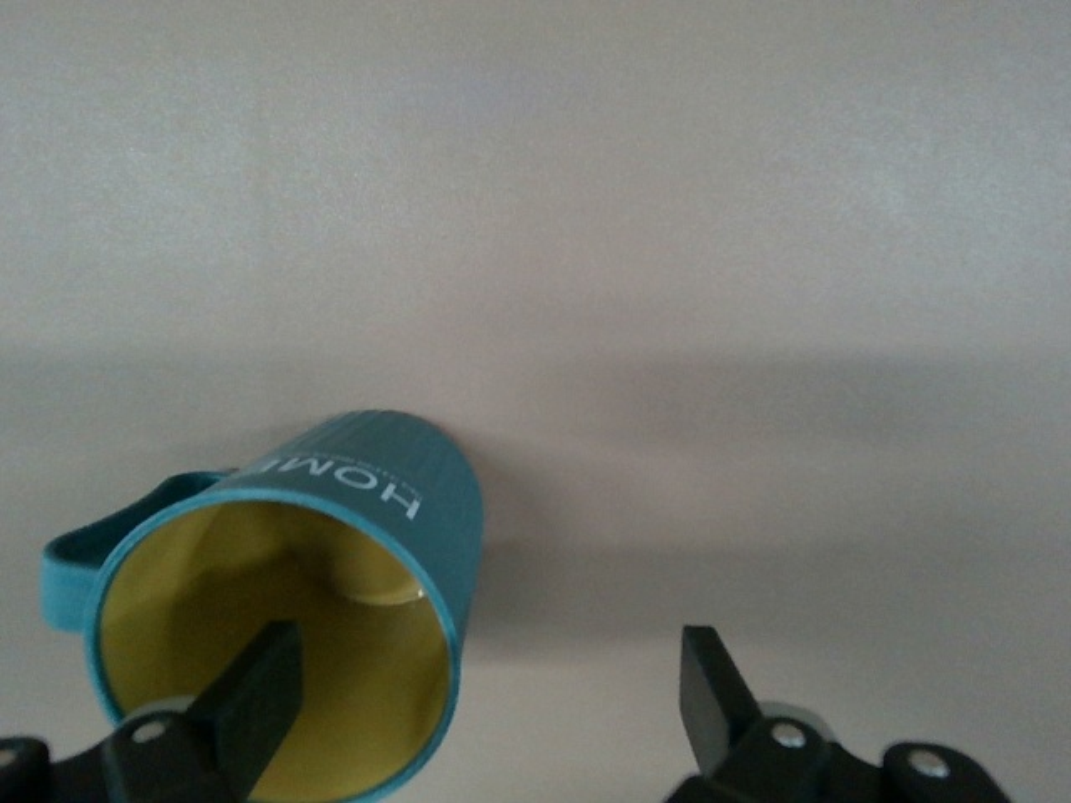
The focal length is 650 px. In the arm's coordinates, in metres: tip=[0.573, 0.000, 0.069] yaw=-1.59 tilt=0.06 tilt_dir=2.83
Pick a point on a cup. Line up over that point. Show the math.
Cup: pixel (243, 564)
Where the gripper would land: (511, 533)
Offset right in the image ≈ -0.085 m
Offset up in the image ≈ 0.001 m
Image right, in the arm's axes = (cos(yaw), sin(yaw)) = (cos(-1.59), sin(-1.59)) = (-0.019, -1.000)
Image up, in the arm's axes = (-sin(yaw), cos(yaw)) = (1.000, -0.019)
Move = offset right * image right + offset up * image up = -0.085 * (-0.019, -1.000) + 0.001 * (1.000, -0.019) = (0.003, 0.085) m
Target = tip + move = (0.573, 0.000) + (0.003, 0.085) = (0.576, 0.085) m
Length of the move = sqrt(0.003^2 + 0.085^2) = 0.085 m
Already lined up (within 0.02 m)? 0.085 >= 0.02, so no
